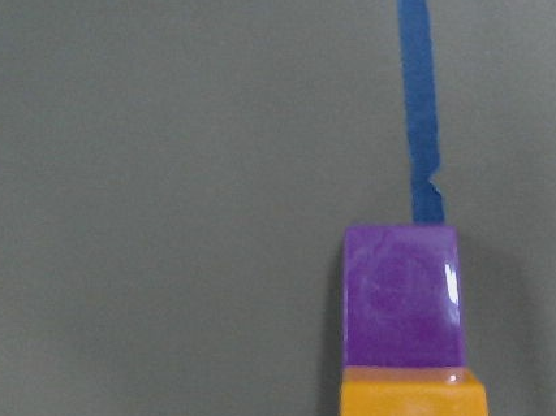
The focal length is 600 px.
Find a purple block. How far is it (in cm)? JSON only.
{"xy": [401, 268], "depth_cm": 16.4}
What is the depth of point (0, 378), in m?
0.192
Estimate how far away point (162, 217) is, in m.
0.192
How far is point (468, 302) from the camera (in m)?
0.187
